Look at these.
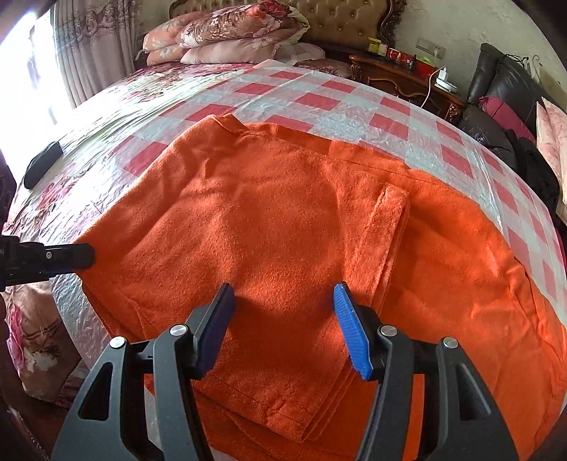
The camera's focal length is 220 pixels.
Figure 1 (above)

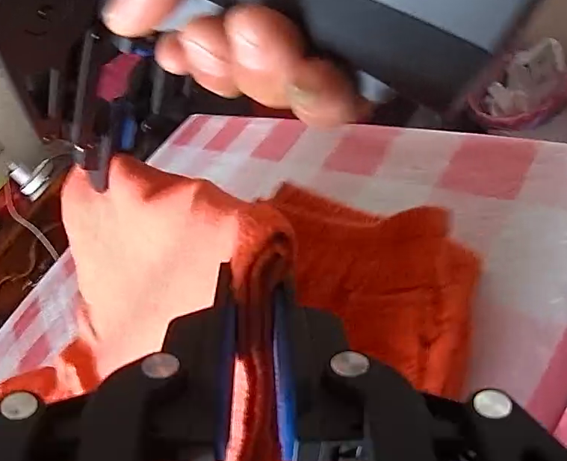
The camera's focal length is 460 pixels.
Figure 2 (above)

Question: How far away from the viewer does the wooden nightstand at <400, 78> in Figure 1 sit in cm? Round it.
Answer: 68

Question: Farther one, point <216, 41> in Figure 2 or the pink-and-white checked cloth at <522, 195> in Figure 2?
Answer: pink-and-white checked cloth at <522, 195> in Figure 2

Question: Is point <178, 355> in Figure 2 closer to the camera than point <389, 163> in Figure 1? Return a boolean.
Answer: True

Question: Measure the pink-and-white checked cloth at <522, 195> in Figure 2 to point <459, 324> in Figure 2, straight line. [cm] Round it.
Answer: 9

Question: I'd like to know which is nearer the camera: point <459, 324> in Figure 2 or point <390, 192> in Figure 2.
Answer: point <459, 324> in Figure 2

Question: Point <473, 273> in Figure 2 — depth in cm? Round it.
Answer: 19

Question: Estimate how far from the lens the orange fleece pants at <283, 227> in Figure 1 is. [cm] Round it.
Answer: 14

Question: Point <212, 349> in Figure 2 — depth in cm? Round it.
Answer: 9

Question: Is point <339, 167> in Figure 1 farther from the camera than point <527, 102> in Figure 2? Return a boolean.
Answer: False

